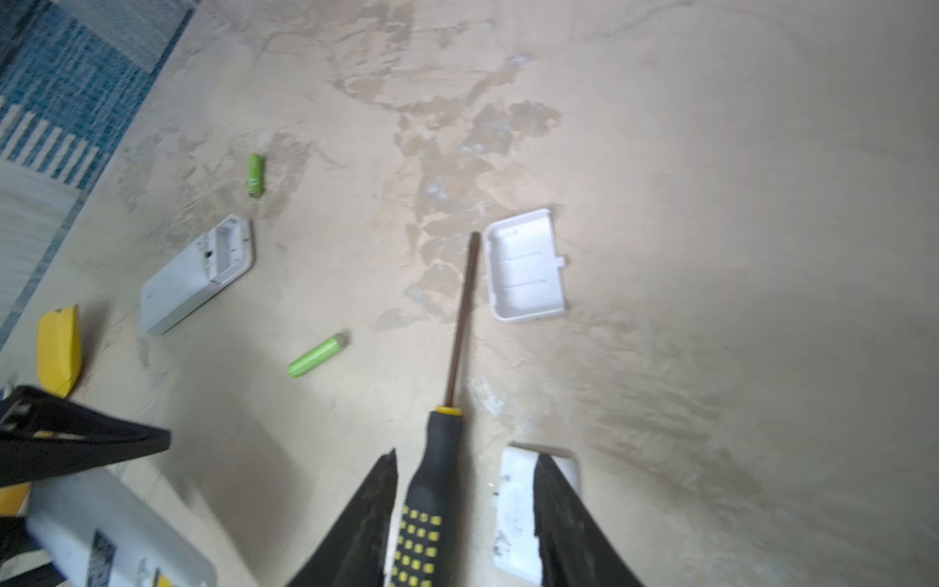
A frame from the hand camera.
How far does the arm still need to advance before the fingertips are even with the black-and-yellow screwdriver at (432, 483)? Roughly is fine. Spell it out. four centimetres
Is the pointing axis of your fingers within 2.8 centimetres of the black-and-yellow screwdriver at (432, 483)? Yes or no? no
